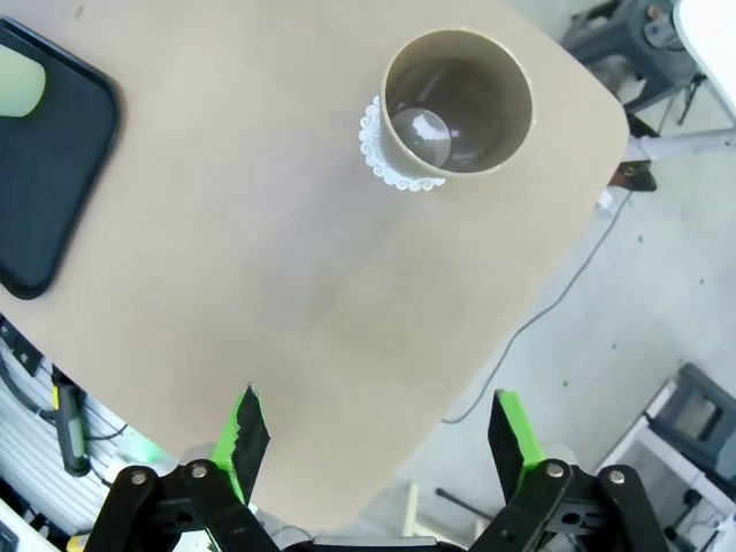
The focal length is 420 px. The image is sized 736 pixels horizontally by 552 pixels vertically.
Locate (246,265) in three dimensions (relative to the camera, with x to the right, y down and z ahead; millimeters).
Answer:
(-115, -24, 371)

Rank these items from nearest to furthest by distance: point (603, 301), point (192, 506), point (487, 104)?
1. point (192, 506)
2. point (487, 104)
3. point (603, 301)

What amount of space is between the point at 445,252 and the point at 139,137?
1.032 ft

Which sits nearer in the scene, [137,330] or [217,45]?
[217,45]

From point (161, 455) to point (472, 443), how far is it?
1157mm

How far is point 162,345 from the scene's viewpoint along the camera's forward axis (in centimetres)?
38.2

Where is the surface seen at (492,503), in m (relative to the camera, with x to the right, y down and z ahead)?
(0.490, 0.859, 1.499)

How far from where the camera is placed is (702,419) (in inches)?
55.90

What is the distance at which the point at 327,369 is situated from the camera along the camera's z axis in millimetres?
396

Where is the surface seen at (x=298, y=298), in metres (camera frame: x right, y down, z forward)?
(-0.067, 0.006, 0.380)

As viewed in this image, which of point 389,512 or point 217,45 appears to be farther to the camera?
point 389,512

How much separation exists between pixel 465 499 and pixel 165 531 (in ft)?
5.415

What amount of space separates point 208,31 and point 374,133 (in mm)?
194

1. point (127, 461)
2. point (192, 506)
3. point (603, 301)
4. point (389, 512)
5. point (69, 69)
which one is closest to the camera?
point (192, 506)

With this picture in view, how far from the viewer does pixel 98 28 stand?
0.310m

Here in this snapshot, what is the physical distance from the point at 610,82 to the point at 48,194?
5.093 feet

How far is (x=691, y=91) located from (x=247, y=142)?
5.847 ft

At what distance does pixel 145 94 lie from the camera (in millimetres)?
332

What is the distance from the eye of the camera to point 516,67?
19.7 cm

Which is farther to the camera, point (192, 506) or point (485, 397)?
point (485, 397)

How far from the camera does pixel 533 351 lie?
1.365 m

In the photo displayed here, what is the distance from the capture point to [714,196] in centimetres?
128.0

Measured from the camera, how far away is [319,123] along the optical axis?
0.350m
